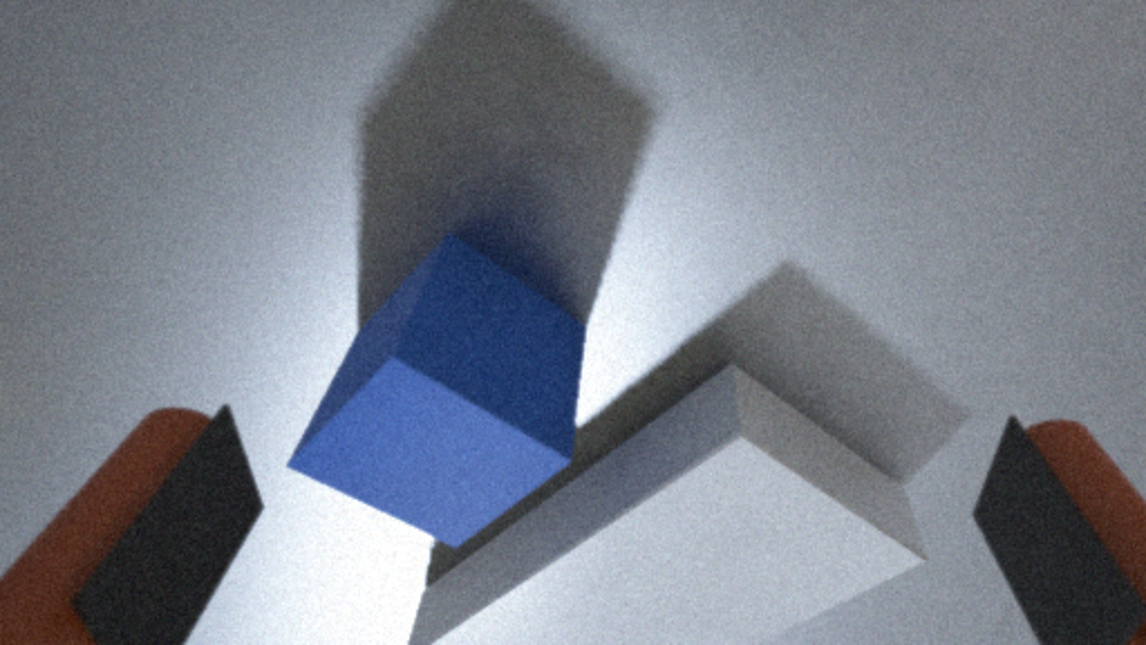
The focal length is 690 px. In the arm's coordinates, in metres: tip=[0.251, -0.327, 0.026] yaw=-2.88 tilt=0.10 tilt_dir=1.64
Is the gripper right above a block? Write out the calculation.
Block: at (451, 399)
Spot straight below the gripper: (633, 231)
Error right in the image: about -0.032 m
Error up in the image: about -0.011 m
Image right, in the arm's axes = (cos(yaw), sin(yaw)) = (cos(-2.88), sin(-2.88)) = (-0.966, -0.259)
Image up, in the arm's axes = (-sin(yaw), cos(yaw)) = (0.259, -0.966)
Move = error right * image right + error up * image up = -0.032 * (-0.966, -0.259) + (-0.011) * (0.259, -0.966) = (0.028, 0.019) m
New position = tip + move = (0.251, -0.327) + (0.028, 0.019) = (0.279, -0.308) m
Length of the move = sqrt(0.028^2 + 0.019^2) = 0.034 m
Lined up (within 0.02 m)? 0.034 >= 0.02, so no
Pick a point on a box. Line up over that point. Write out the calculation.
Box: at (668, 558)
Spot straight below the gripper: (633, 231)
Error right in the image: about 0.011 m
Error up in the image: about -0.087 m
Image right, in the arm's axes = (cos(yaw), sin(yaw)) = (cos(-2.88), sin(-2.88)) = (-0.966, -0.259)
Image up, in the arm's axes = (-sin(yaw), cos(yaw)) = (0.259, -0.966)
Move = error right * image right + error up * image up = 0.011 * (-0.966, -0.259) + (-0.087) * (0.259, -0.966) = (-0.033, 0.081) m
New position = tip + move = (0.251, -0.327) + (-0.033, 0.081) = (0.218, -0.246) m
Length of the move = sqrt((-0.033)^2 + 0.081^2) = 0.087 m
Already lined up (within 0.02 m)? 0.087 >= 0.02, so no
